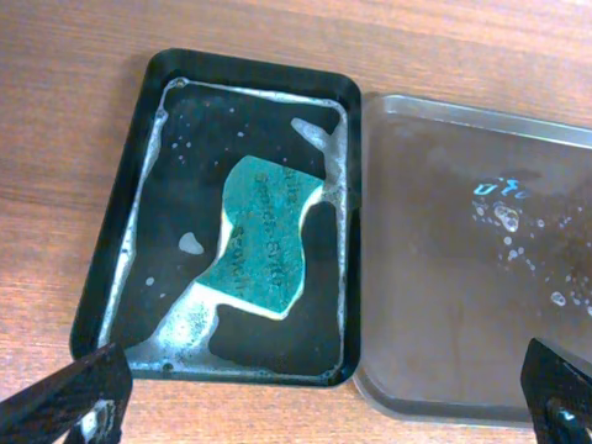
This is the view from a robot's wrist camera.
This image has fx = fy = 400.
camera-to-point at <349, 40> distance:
44.7 centimetres
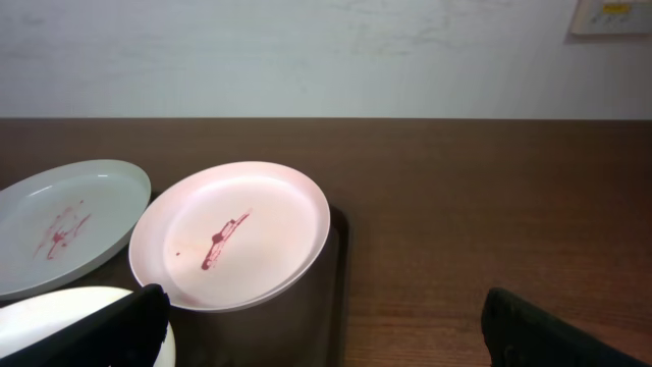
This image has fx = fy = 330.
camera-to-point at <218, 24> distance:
54.3 centimetres
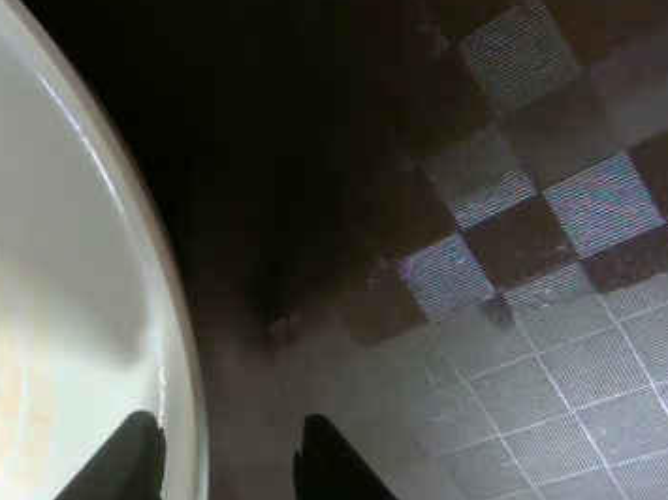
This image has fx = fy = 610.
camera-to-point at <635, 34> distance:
8.8 centimetres
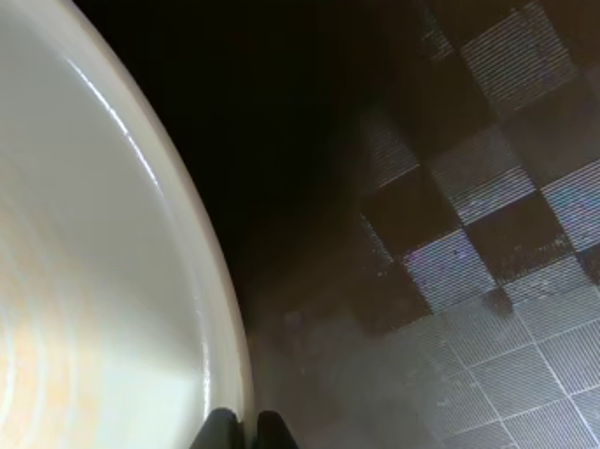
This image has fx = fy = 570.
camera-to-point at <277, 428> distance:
8.3 centimetres
